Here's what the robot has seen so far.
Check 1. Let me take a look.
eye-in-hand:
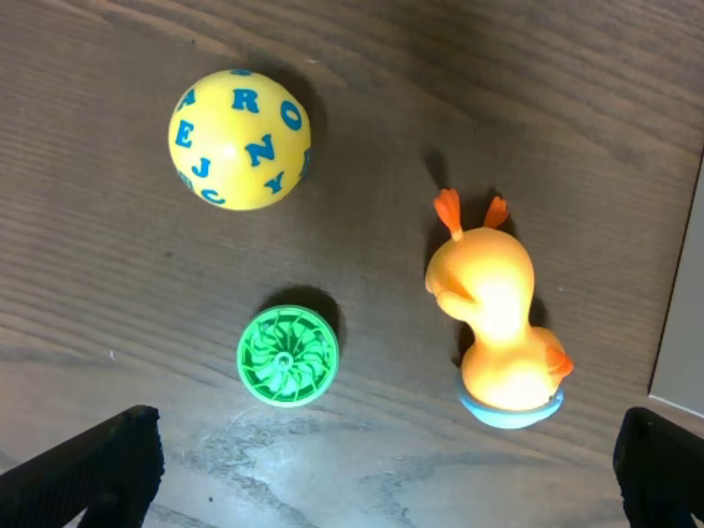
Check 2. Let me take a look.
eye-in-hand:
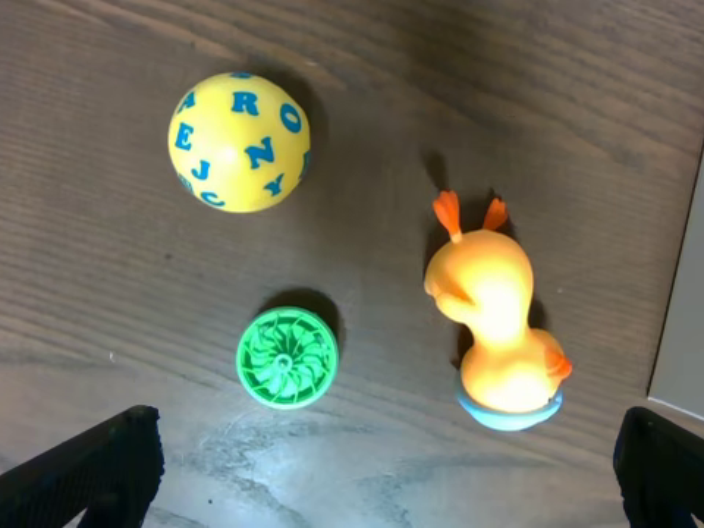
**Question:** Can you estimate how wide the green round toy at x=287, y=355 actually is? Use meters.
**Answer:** about 0.051 m

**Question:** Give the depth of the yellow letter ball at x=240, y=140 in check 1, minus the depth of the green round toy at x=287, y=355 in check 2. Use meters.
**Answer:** -0.037 m

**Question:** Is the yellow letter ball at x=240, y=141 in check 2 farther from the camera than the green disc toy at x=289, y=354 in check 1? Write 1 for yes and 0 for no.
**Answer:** 0

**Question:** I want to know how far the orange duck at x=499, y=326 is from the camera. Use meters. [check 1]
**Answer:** about 0.229 m

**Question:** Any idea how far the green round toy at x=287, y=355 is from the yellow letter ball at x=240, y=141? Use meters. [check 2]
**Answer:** about 0.106 m

